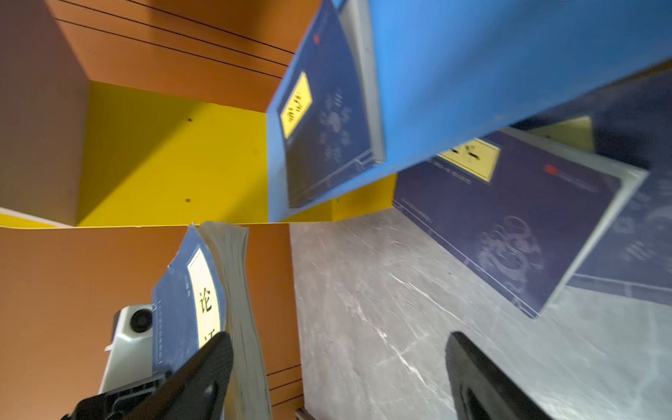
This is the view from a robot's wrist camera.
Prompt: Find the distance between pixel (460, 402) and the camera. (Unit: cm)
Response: 9

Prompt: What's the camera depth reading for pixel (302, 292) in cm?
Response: 70

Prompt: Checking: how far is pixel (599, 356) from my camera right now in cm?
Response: 19

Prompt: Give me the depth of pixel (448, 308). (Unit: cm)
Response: 30

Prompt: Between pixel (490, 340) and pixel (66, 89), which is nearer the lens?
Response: pixel (490, 340)

